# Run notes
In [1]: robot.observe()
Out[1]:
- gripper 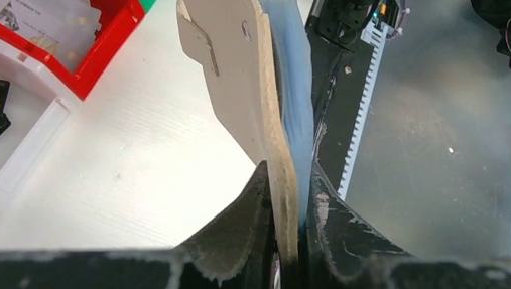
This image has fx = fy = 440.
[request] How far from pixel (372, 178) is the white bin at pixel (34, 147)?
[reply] 41.5 cm
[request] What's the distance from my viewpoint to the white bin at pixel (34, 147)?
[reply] 42.1 cm
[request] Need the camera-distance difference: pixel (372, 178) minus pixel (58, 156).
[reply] 14.8 cm
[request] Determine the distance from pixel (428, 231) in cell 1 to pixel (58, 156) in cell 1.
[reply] 49.5 cm
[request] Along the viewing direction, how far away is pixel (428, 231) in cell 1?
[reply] 62.9 cm
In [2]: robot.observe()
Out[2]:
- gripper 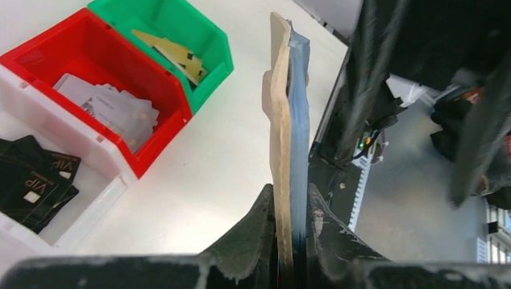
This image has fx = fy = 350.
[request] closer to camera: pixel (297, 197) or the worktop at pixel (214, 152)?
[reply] pixel (297, 197)
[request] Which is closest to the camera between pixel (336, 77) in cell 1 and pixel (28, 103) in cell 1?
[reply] pixel (28, 103) in cell 1
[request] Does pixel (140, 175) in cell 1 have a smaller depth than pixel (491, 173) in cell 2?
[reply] yes
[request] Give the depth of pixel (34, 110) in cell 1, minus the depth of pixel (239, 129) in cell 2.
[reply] -11.9 cm
